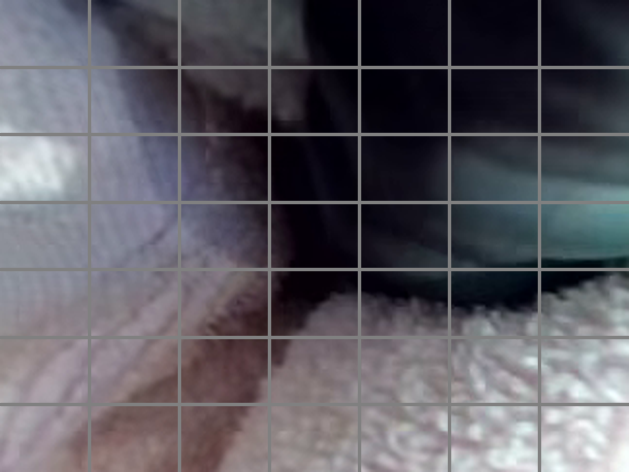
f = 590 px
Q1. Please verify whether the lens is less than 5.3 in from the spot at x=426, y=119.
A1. yes

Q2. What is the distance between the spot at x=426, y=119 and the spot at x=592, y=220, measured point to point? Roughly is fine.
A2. roughly 1 in

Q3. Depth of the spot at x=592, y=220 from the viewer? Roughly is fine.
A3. roughly 3 in

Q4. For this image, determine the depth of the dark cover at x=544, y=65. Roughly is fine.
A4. roughly 2 in

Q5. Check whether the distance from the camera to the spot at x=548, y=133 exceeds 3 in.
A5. no

